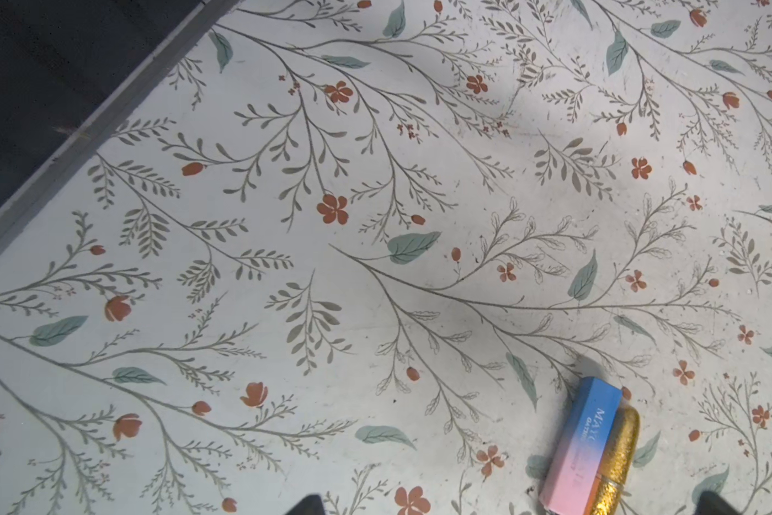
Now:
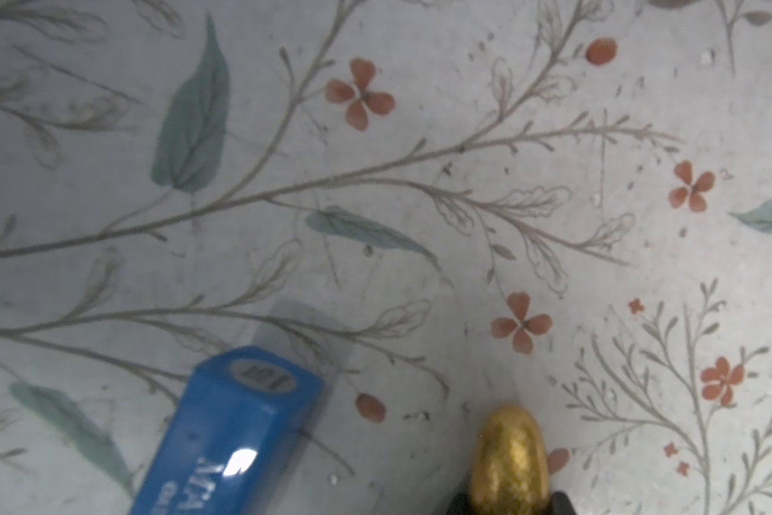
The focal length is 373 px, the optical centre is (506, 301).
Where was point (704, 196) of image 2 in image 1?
[750, 339]
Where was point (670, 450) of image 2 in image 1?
[740, 442]
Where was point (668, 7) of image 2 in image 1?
[735, 273]
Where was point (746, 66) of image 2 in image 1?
[763, 296]
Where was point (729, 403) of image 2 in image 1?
[764, 427]
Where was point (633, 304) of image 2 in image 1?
[725, 374]
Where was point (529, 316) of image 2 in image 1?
[686, 370]
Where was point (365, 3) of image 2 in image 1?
[640, 254]
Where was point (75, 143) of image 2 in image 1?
[548, 278]
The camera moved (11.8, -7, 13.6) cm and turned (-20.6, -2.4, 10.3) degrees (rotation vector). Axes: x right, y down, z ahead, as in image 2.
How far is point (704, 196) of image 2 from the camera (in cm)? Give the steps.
In image 1: (750, 339)
Lens distortion: small
Corrected for the turn = (750, 339) rotated by (20.6, 2.4, -10.3) degrees = (777, 152)
Shift in x = 777 − 704 = 73 px
Pixels from centre = 777 − 506 = 271 px
Depth = (focal length × move right − pixels from centre × move ahead) / shift = (373 × 11.8 − 271 × 13.6) / 73 = (4401.4 − 3685.6) / 73 = 715.8 / 73 = 9.8 cm
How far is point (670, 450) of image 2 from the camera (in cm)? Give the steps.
In image 1: (740, 442)
Lens distortion: small, but non-square pixels can throw off triangulation
Estimated depth ≈ 10.3 cm
